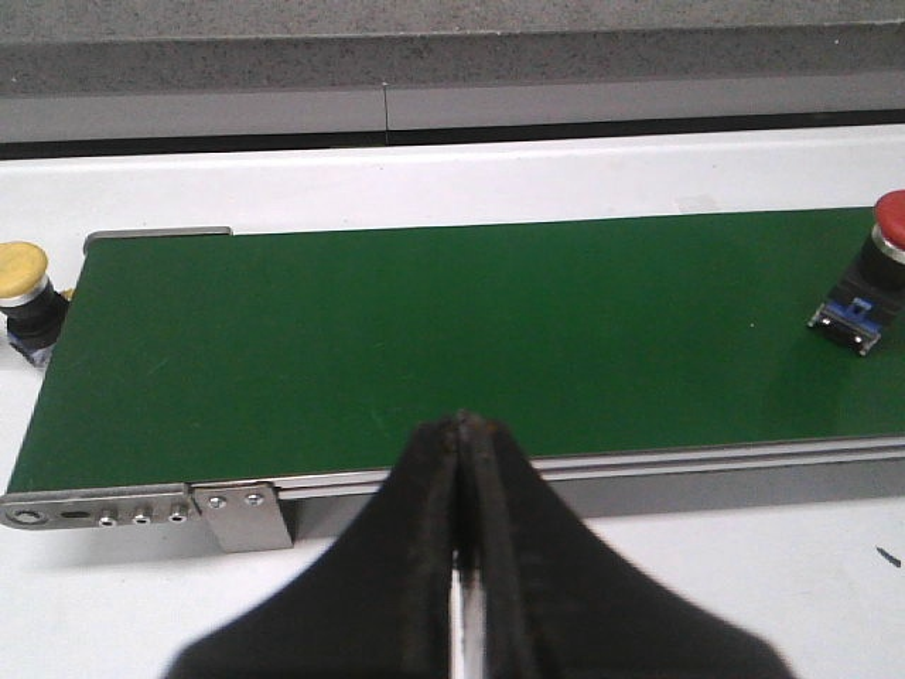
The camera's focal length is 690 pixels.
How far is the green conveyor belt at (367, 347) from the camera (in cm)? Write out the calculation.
Physical size ≈ 36.8 cm
Opposite edges: (51, 366), (804, 323)
Size in pixels = √((804 - 51)² + (366 - 323)²) = 754 px
Depth = focal length · physical size / size in pixels = 690 · 36.8 / 754 = 33.7 cm
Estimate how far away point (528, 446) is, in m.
0.306
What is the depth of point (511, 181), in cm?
51.9
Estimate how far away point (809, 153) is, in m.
0.547
